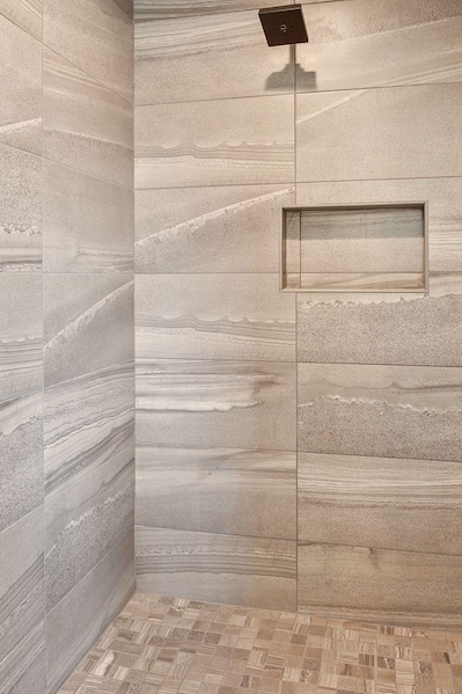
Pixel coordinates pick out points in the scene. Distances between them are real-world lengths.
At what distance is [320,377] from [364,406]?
0.17 m

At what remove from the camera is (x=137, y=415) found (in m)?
2.20

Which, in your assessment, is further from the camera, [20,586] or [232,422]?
[232,422]

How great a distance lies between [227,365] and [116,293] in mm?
448

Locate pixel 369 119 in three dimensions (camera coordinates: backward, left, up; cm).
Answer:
(-185, -45, 74)

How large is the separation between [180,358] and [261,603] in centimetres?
87

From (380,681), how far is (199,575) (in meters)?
0.69

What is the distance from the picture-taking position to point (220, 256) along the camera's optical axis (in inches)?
80.3

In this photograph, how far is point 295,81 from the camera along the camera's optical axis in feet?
6.24

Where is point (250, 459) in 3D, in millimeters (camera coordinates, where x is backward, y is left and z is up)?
(-2099, -70, -374)

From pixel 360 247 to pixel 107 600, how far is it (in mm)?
1398

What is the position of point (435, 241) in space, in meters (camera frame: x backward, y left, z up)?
(-1.84, -0.65, 0.34)

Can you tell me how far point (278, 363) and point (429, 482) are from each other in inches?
24.0

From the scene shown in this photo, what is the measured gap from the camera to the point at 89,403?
1.86 m

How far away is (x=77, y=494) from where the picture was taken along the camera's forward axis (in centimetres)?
181

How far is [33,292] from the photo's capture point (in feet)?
5.05

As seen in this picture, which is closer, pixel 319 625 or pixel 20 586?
pixel 20 586

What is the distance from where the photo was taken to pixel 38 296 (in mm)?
1568

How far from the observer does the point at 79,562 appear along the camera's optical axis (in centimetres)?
184

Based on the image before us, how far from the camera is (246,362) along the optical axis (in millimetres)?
2059

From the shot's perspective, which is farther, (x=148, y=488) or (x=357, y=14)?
(x=148, y=488)
